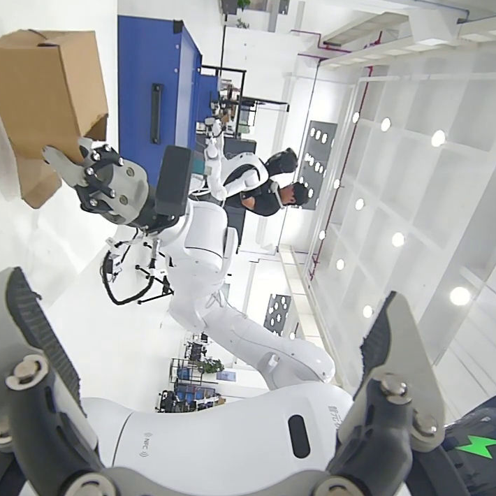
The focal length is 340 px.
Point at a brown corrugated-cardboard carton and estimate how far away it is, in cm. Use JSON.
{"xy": [45, 79], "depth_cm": 30.6}
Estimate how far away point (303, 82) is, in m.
6.976
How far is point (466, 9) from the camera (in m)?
4.054
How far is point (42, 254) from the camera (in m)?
0.513
